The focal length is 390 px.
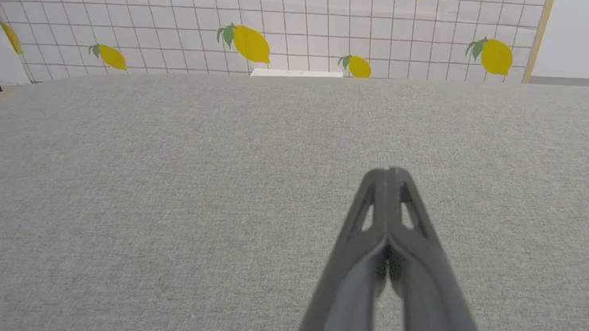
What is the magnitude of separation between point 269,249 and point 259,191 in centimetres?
5.2

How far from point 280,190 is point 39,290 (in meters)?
0.14

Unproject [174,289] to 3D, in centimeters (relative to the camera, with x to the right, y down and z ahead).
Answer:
(-6.4, 6.7, 22.9)

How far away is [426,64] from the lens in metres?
0.90

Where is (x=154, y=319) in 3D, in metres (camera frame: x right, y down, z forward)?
(-0.070, 0.079, 0.217)

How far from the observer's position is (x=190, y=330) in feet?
0.69

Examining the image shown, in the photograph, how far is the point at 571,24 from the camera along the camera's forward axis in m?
0.92

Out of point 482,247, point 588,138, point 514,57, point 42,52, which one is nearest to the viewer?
point 482,247

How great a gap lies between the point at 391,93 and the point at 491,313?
257mm

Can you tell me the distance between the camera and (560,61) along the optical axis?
984 mm

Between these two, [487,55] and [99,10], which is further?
[99,10]

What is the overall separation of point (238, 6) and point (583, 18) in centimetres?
90.6

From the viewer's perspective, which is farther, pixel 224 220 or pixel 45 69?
pixel 45 69

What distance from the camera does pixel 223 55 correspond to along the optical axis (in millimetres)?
968

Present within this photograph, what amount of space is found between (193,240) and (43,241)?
92mm

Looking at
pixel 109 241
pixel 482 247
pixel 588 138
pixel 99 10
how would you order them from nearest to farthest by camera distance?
pixel 482 247, pixel 109 241, pixel 588 138, pixel 99 10

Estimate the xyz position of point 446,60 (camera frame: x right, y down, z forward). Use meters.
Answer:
(0.367, -0.257, 0.879)

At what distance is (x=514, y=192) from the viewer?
252mm

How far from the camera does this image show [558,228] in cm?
22.4

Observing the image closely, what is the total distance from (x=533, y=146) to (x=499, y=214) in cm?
9.9

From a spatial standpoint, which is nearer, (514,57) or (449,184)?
(449,184)

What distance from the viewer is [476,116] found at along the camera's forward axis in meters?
0.34

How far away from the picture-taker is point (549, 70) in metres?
1.01
